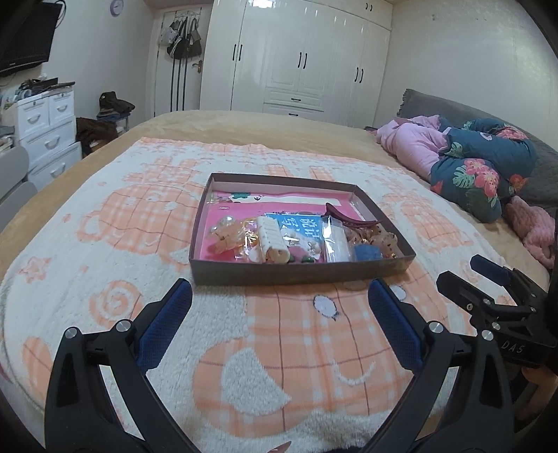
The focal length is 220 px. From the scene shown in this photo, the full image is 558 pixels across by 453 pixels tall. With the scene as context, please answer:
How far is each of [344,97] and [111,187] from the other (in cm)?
293.8

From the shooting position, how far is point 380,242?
296 millimetres

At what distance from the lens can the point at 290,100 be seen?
7.936 ft

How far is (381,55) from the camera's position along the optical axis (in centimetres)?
206.1

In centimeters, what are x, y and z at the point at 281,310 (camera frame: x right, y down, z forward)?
(0.3, 8.8, 21.7)

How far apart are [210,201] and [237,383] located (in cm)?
30.1

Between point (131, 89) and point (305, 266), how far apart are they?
3.210 meters

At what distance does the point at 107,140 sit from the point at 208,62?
64.17 inches

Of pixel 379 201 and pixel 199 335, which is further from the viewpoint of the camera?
pixel 379 201

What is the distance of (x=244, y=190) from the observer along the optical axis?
41.3 cm

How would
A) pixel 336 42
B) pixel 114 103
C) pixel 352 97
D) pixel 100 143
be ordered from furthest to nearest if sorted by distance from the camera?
pixel 352 97 → pixel 336 42 → pixel 114 103 → pixel 100 143

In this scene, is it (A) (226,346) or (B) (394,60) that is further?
(B) (394,60)

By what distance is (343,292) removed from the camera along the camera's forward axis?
250 millimetres

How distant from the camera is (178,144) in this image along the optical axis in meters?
0.626

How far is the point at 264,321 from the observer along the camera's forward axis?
0.664 feet

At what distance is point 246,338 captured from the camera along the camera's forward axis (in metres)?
0.184

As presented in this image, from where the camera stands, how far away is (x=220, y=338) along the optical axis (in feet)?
0.585

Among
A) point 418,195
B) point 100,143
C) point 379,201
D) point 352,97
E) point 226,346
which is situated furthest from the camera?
point 352,97

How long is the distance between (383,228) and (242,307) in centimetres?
27.9

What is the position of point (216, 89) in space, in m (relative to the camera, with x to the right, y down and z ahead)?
(-0.770, -1.682, 2.186)

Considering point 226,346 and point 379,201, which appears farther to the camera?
point 379,201

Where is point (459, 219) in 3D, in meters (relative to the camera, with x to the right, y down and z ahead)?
(0.558, -0.018, 0.497)

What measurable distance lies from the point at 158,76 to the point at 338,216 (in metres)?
3.492
